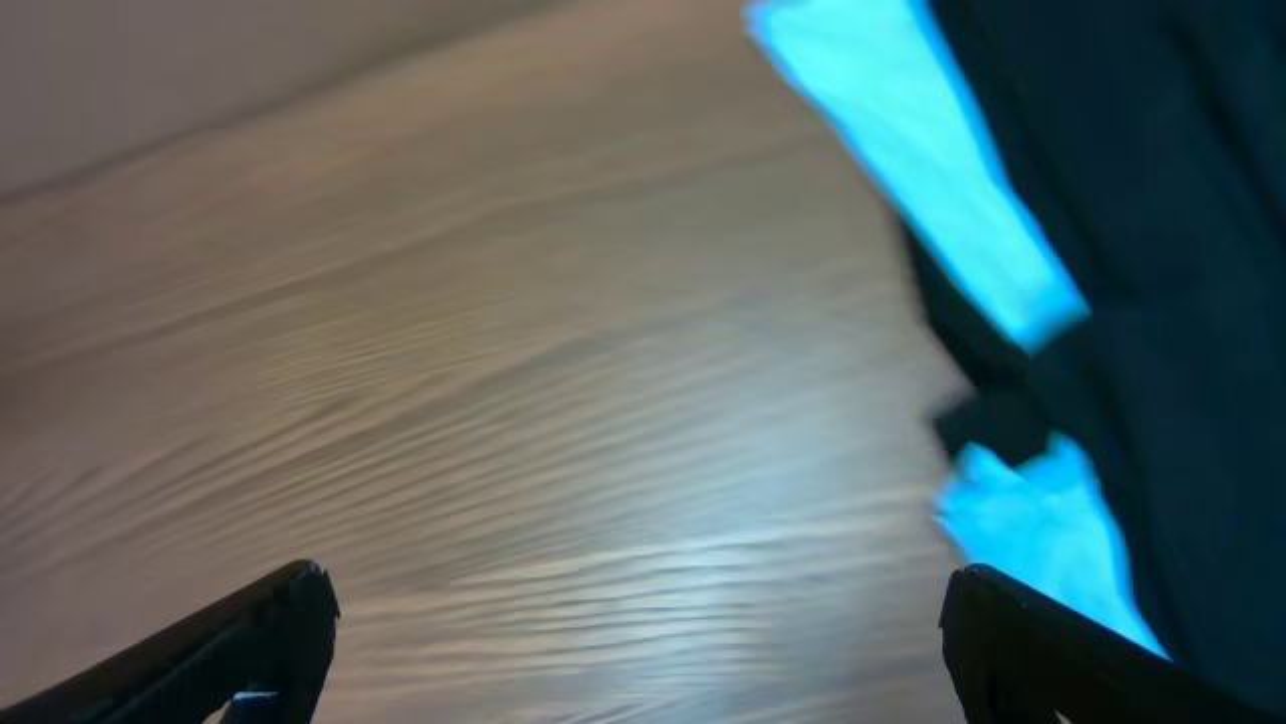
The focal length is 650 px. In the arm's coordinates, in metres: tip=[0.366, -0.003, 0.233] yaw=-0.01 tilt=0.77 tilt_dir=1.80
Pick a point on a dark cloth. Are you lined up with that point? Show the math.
Dark cloth: pixel (1132, 89)
Where the gripper would land if it went straight down: (745, 582)
Error right in the picture: about 0.202 m
Error up in the picture: about 0.234 m
Picture right, in the arm's axes = (cos(yaw), sin(yaw)) = (cos(-0.01), sin(-0.01)) = (1.000, -0.010)
Picture up, in the arm's axes = (-sin(yaw), cos(yaw)) = (0.010, 1.000)
Move = error right * picture right + error up * picture up = 0.202 * (1.000, -0.010) + 0.234 * (0.010, 1.000) = (0.204, 0.232) m
Goal = tip + move = (0.366, -0.003) + (0.204, 0.232) = (0.570, 0.229) m
Distance to move = sqrt(0.204^2 + 0.232^2) = 0.309 m
Lined up (within 0.02 m)? 0.309 >= 0.02, so no
